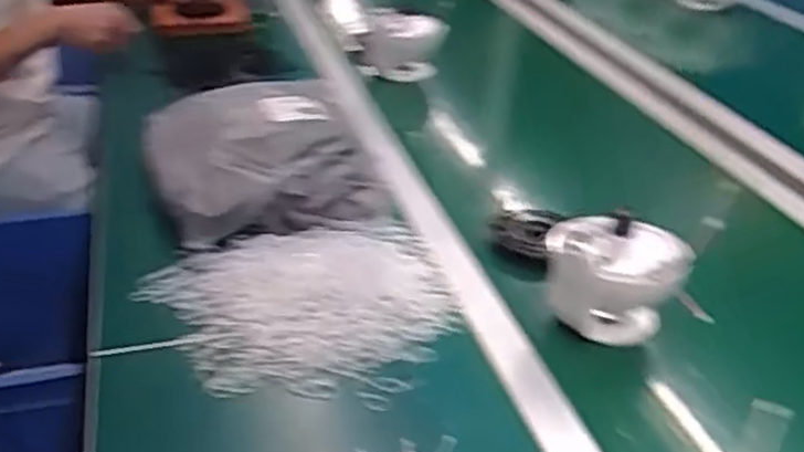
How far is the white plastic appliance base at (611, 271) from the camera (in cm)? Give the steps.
Endpoints: (546, 257), (695, 257)
True size ≈ 14.1 cm
Size in pixels = 695 - 546 = 149 px
Focal length ≈ 800 px
Distance = focal length · true size / size in pixels = 800 · 14.1 / 149 = 75.7 cm
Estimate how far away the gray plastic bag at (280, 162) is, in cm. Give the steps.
Endpoints: (150, 182), (359, 144)
True size ≈ 25.5 cm
Size in pixels = √((359 - 150)² + (182 - 144)²) = 212 px
Distance = focal length · true size / size in pixels = 800 · 25.5 / 212 = 96.2 cm
